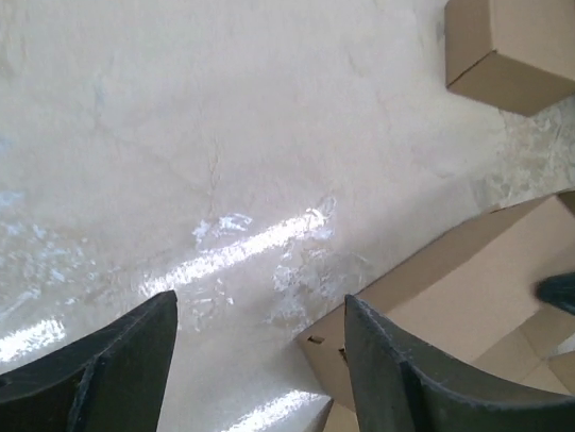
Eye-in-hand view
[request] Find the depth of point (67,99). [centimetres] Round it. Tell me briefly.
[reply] Along the camera's viewing axis, point (67,99) is 29 cm out.
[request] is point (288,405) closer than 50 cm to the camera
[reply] Yes
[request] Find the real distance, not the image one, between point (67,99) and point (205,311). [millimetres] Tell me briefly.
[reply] The vector from point (67,99) to point (205,311) has a length of 180 mm.
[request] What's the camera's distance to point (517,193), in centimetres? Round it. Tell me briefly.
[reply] From the lens, point (517,193) is about 41 cm away.
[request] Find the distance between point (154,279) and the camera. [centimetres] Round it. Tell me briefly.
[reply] In this image, the depth of point (154,279) is roughly 28 cm.
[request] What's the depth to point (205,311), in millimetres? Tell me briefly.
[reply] The camera sees point (205,311) at a depth of 288 mm.
